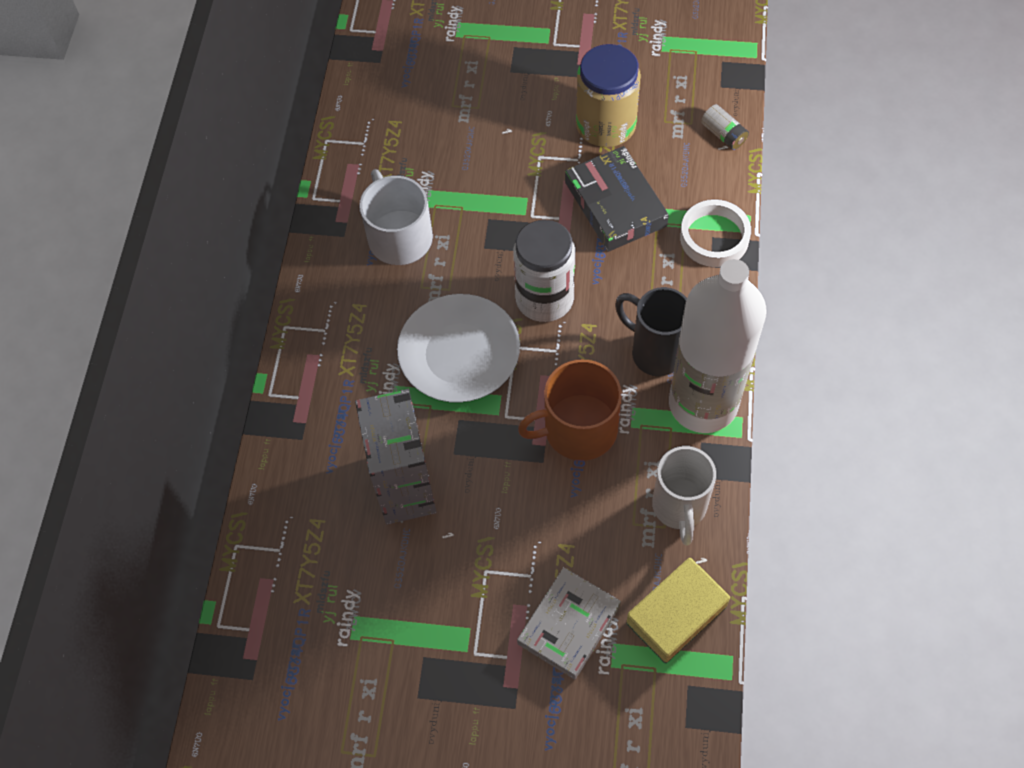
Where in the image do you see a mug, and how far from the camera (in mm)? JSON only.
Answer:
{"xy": [579, 405], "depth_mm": 1624}

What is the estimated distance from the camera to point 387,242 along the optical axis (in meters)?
1.684

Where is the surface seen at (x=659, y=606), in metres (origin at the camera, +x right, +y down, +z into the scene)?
(0.169, 0.254, 1.471)

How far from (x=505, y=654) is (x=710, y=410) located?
378 millimetres

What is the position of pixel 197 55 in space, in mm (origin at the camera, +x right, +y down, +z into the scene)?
(-357, -373, 1460)

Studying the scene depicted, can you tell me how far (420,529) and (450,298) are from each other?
314mm

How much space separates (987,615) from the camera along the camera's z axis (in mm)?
2211

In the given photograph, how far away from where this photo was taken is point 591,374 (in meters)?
1.576

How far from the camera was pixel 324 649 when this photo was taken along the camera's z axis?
1.497 metres

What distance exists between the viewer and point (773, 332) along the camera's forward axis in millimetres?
2471

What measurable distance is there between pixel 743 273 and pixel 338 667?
2.105 feet

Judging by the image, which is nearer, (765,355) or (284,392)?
(284,392)

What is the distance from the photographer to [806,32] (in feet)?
9.195

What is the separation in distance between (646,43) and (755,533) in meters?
0.895

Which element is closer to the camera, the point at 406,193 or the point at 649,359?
the point at 649,359

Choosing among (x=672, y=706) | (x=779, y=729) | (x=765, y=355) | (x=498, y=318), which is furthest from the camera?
(x=765, y=355)

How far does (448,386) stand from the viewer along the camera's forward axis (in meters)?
1.637

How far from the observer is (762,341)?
2.463 meters
